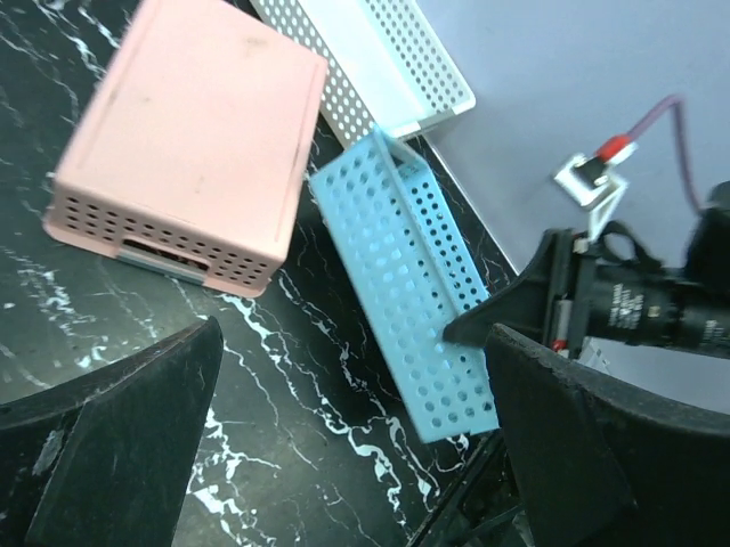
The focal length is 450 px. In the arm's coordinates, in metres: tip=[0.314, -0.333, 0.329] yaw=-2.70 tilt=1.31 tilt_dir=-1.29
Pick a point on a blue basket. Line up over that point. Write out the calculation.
Blue basket: pixel (412, 272)
Where the gripper would land: (174, 411)
Offset right in the picture ≈ 0.146 m
Offset up in the picture ≈ 0.109 m
Picture right, in the arm's axes = (cos(yaw), sin(yaw)) = (cos(-2.70), sin(-2.70)) = (-0.904, -0.427)
Picture up, in the arm's axes = (-sin(yaw), cos(yaw)) = (0.427, -0.904)
Move = offset right × picture right + offset up × picture up = 0.146 × (-0.904, -0.427) + 0.109 × (0.427, -0.904) = (-0.085, -0.161) m
New position = tip + move = (0.314, -0.333) + (-0.085, -0.161) = (0.229, -0.494) m
Length of the move = √((-0.085)² + (-0.161)²) = 0.182 m
Lined up already (within 0.02 m)? 0.182 ≥ 0.02, so no
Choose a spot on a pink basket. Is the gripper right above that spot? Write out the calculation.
Pink basket: pixel (180, 168)
Where the gripper would land: (174, 411)
Offset right in the picture ≈ -0.041 m
Offset up in the picture ≈ 0.192 m
Picture right, in the arm's axes = (cos(yaw), sin(yaw)) = (cos(-2.70), sin(-2.70)) = (-0.904, -0.427)
Picture up, in the arm's axes = (-sin(yaw), cos(yaw)) = (0.427, -0.904)
Move = offset right × picture right + offset up × picture up = -0.041 × (-0.904, -0.427) + 0.192 × (0.427, -0.904) = (0.119, -0.156) m
New position = tip + move = (0.314, -0.333) + (0.119, -0.156) = (0.433, -0.489) m
Length of the move = √(0.119² + (-0.156)²) = 0.196 m
Lined up (within 0.02 m)? 0.196 ≥ 0.02, so no
